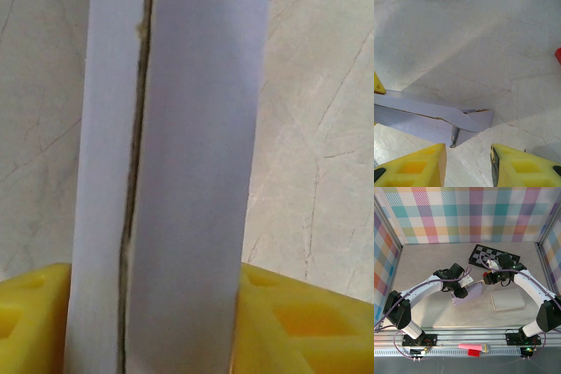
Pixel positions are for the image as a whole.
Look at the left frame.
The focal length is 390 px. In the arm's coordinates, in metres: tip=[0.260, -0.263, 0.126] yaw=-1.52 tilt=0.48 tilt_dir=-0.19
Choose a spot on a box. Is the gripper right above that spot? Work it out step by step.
Box: at (172, 134)
Where the gripper would land: (145, 284)
Offset right in the image ≈ 0.001 m
Offset up in the image ≈ 0.035 m
Image right, in the arm's axes = (cos(yaw), sin(yaw)) = (cos(-1.52), sin(-1.52)) = (0.051, -0.999)
Image up, in the arm's axes = (-sin(yaw), cos(yaw)) = (0.999, 0.051)
Move = offset right × image right + offset up × image up = 0.001 × (0.051, -0.999) + 0.035 × (0.999, 0.051) = (0.035, 0.001) m
Target = tip + move = (0.260, -0.263) + (0.035, 0.001) = (0.295, -0.262) m
Distance to move = √(0.035² + 0.001²) = 0.035 m
Lined up (within 0.02 m)? 0.035 ≥ 0.02, so no
